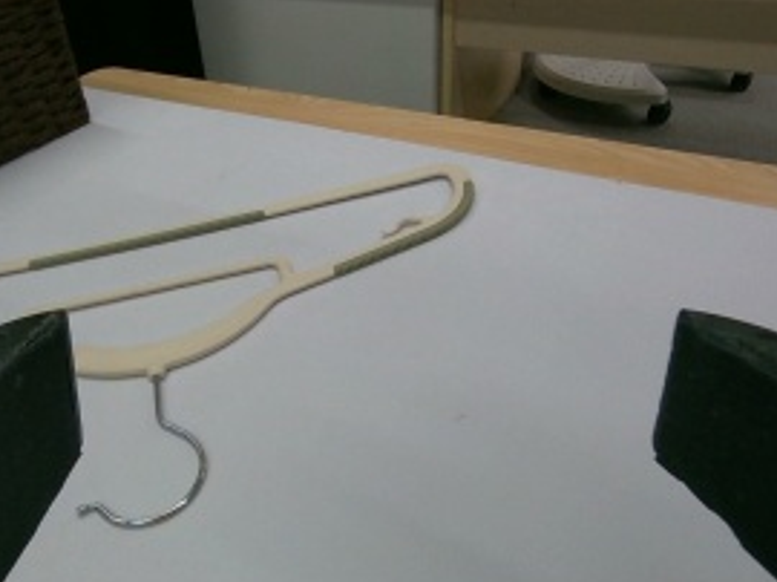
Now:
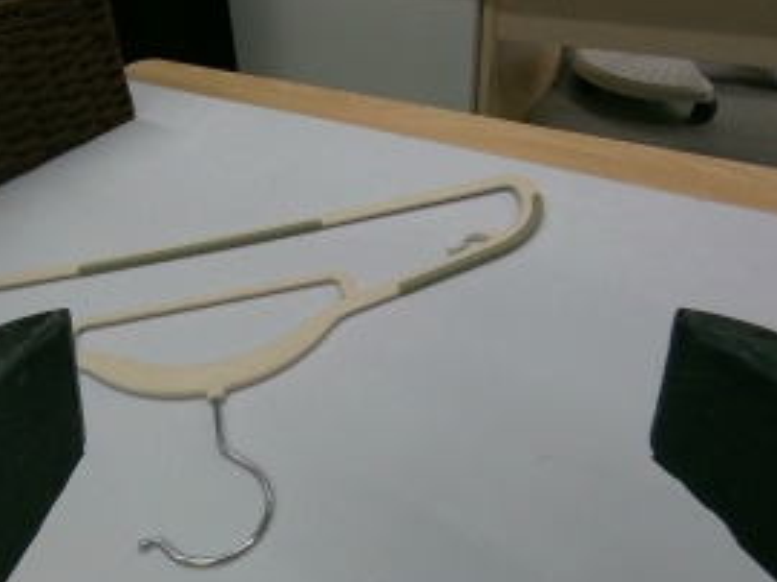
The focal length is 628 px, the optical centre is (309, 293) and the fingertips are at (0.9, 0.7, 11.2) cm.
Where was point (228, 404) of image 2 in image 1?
[168, 381]
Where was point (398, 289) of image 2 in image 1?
[333, 271]
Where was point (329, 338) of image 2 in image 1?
[267, 317]
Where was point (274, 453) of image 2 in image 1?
[212, 427]
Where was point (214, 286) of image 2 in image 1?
[159, 275]
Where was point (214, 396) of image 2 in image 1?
[154, 373]
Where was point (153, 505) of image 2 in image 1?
[93, 475]
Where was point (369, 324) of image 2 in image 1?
[306, 303]
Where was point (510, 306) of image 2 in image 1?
[439, 283]
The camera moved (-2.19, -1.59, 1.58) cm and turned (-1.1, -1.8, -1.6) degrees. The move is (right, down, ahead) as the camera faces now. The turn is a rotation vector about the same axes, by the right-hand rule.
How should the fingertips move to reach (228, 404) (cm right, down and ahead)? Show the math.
Same point in image 1: (168, 381)
Lens distortion: small
Without the rotation = (168, 381) rotated by (1.1, 1.8, 1.6) degrees = (187, 365)
Disparity in x = 187 - 228 = -41 px
Pixels from centre = 187 - 309 = -122 px
Depth = (focal length * move right - pixels from centre * move ahead) / disparity = (628 * (-2.19) - (-122) * 1.58) / (-41) = (-1375.32 - (-192.76)) / (-41) = -1182.56 / (-41) = 28.8 cm
Right of the camera = (x - centre x) * depth / focal length = (228 - 309) * 28.8 / 628 = -3.7 cm
Down from the camera = (y - centre y) * depth / focal length = (404 - 293) * 28.8 / 628 = 5.1 cm
Offset = (right, down, depth) - fingertips = (-3.7, 5.1, 28.8) - (0.9, 0.7, 11.2) = (-4.6, 4.4, 17.6) cm
Between the fingers? no
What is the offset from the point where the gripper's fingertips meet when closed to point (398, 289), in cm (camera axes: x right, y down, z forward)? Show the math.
Same point in image 1: (333, 271)
Lens distortion: small
Without the rotation = (333, 271) rotated by (1.1, 1.8, 1.6) degrees = (354, 260)
Disparity in x = 354 - 398 = -44 px
Pixels from centre = 354 - 309 = 45 px
Depth = (focal length * move right - pixels from centre * move ahead) / disparity = (628 * (-2.19) - 45 * 1.58) / (-44) = (-1375.32 - 71.1) / (-44) = -1446.42 / (-44) = 32.9 cm
Right of the camera = (x - centre x) * depth / focal length = (398 - 309) * 32.9 / 628 = 4.7 cm
Down from the camera = (y - centre y) * depth / focal length = (289 - 293) * 32.9 / 628 = -0.2 cm
Offset = (right, down, depth) - fingertips = (4.7, -0.2, 32.9) - (0.9, 0.7, 11.2) = (3.8, -0.9, 21.7) cm
Between the fingers? no
